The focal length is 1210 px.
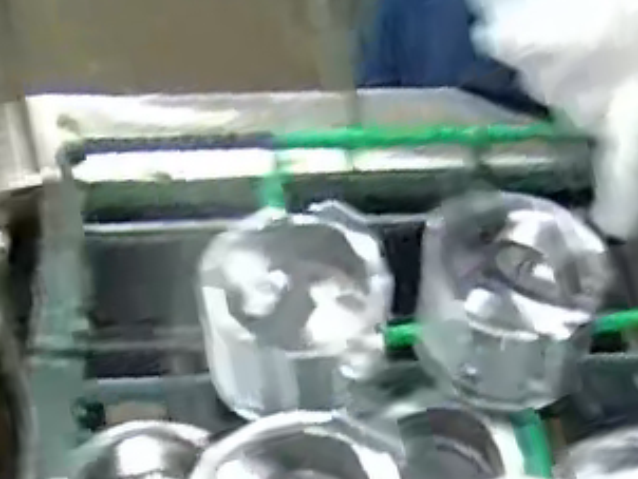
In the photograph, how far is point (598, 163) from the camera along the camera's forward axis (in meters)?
0.53

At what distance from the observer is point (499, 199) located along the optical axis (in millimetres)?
654

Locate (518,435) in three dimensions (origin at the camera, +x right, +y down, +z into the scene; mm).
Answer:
(110, 108, 657)

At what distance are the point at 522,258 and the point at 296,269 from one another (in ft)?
0.41

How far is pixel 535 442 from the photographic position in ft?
2.16

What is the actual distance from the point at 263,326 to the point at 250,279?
0.03m

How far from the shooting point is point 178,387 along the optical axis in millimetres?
789

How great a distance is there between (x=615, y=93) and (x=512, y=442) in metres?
0.23

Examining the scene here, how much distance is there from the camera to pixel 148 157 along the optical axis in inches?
31.33

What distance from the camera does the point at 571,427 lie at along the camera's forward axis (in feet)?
2.54

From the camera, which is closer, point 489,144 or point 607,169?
point 607,169

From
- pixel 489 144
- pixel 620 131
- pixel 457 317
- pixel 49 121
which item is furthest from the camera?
pixel 49 121

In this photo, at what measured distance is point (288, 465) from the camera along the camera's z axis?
599 millimetres

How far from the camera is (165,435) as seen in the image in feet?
2.21

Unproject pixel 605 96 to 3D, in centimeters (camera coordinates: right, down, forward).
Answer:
(12.1, -6.1, 51.4)

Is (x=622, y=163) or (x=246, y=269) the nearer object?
(x=622, y=163)

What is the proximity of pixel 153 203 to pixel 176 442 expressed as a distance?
19.1cm

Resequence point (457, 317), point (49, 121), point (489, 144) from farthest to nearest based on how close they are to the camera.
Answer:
point (49, 121) > point (489, 144) > point (457, 317)

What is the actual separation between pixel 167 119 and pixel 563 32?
1.466 ft

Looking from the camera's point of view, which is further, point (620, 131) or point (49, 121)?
point (49, 121)

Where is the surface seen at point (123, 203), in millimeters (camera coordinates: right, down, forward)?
(-127, -23, 802)

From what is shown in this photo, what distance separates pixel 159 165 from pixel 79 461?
212mm

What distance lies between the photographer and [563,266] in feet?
2.12
